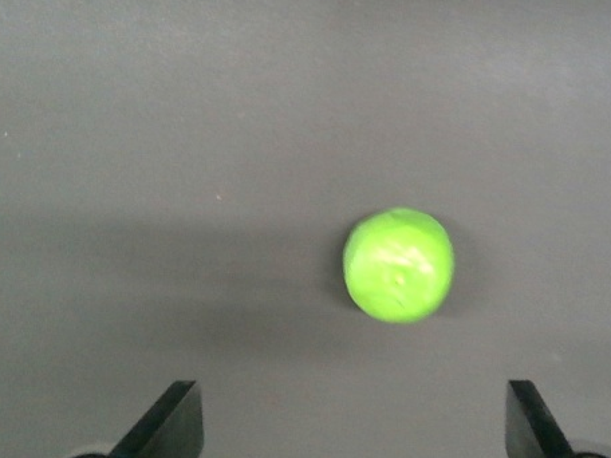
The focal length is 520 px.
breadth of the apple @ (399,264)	8 cm
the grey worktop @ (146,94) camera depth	37 cm
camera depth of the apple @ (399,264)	33 cm
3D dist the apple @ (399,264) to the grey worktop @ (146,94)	22 cm
